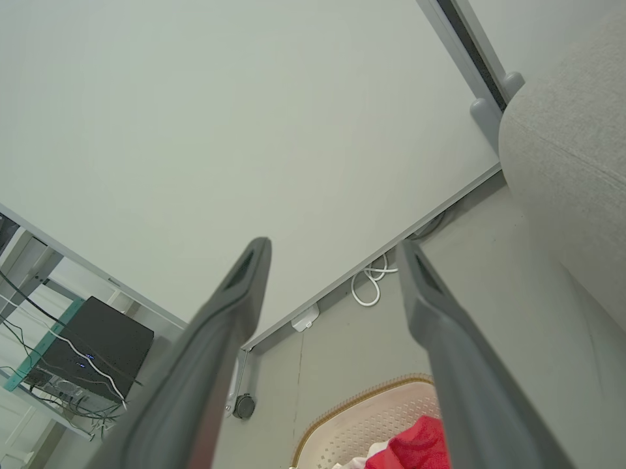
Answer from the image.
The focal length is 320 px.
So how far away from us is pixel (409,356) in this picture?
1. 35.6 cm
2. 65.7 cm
2
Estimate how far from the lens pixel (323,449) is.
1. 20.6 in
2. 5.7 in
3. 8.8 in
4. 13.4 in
1
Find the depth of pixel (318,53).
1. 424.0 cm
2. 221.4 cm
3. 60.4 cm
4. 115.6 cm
3
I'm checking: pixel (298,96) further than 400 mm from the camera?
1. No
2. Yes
2
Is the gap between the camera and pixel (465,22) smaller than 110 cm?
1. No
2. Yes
2
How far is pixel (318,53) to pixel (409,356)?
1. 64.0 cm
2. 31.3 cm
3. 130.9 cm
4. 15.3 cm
1
